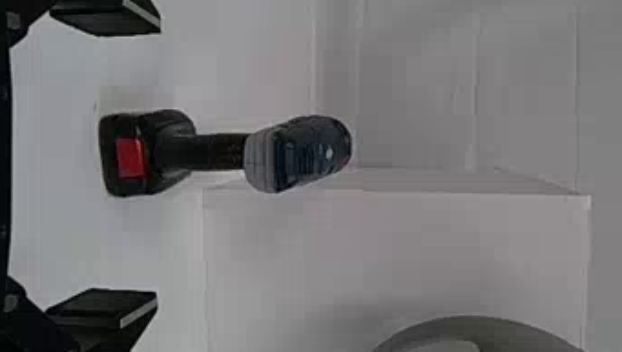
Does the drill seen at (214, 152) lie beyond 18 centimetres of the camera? yes
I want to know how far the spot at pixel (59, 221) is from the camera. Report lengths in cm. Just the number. 27.0
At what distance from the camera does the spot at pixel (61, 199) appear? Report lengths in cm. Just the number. 27.0
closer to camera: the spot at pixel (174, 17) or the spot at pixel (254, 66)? spot at pixel (174, 17)
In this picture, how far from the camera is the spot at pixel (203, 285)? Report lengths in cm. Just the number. 45.6
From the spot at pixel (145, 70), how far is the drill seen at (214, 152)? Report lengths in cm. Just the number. 11.5
